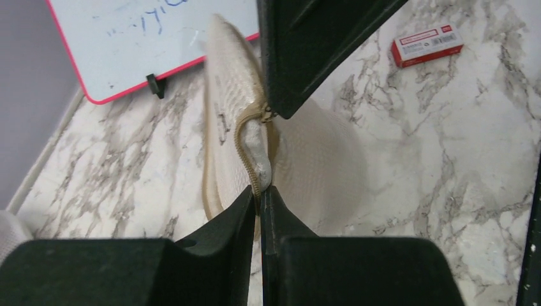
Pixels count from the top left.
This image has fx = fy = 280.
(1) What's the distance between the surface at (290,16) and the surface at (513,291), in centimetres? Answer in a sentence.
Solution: distance from the surface at (290,16) to the surface at (513,291) is roughly 30.9 centimetres
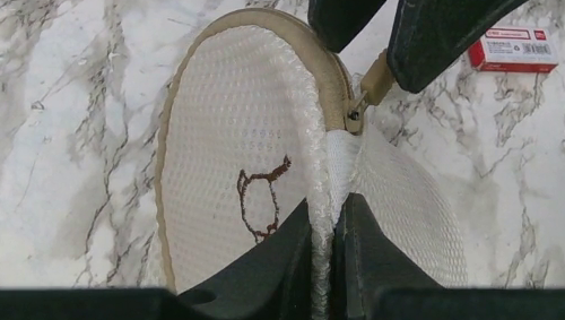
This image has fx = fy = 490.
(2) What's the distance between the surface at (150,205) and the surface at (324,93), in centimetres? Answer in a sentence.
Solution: distance from the surface at (150,205) to the surface at (324,93) is roughly 22.1 centimetres
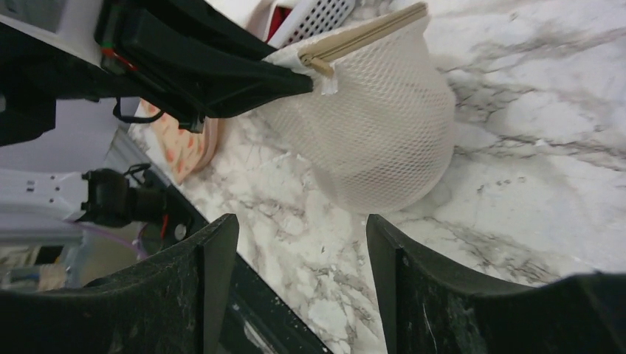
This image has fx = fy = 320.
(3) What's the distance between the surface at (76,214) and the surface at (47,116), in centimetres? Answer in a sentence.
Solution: distance from the surface at (76,214) to the surface at (47,116) is roughly 27.7 centimetres
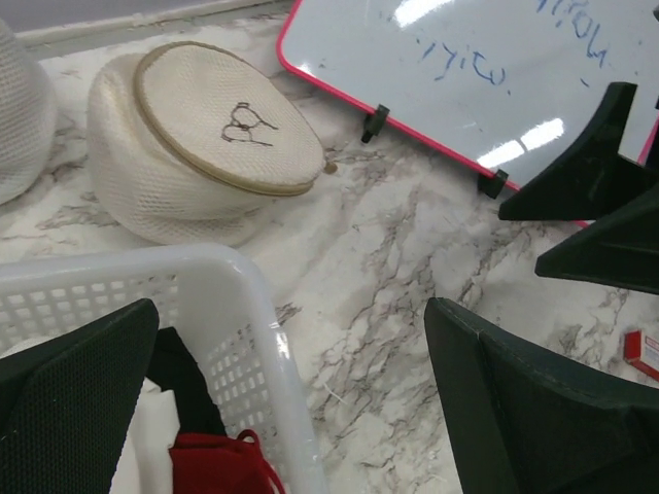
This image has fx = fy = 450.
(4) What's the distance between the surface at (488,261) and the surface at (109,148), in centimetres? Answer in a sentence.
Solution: distance from the surface at (488,261) to the surface at (109,148) is roughly 37.3 centimetres
